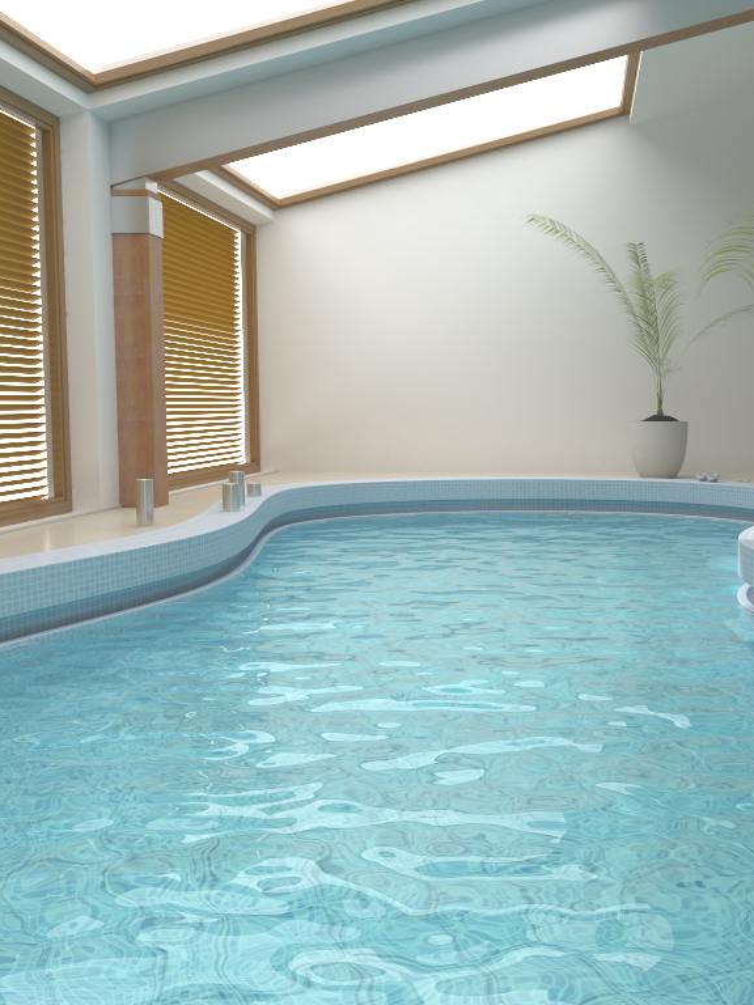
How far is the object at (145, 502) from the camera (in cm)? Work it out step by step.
Edges: (144, 478), (145, 526)
Real span ≈ 33.1 cm
Span in pixels = √((145 − 144)² + (526 − 478)²) = 48 px
Focal length ≈ 1160 px
Distance = focal length × real span / span in pixels = 1160 × 33.1 / 48 = 799.9 cm
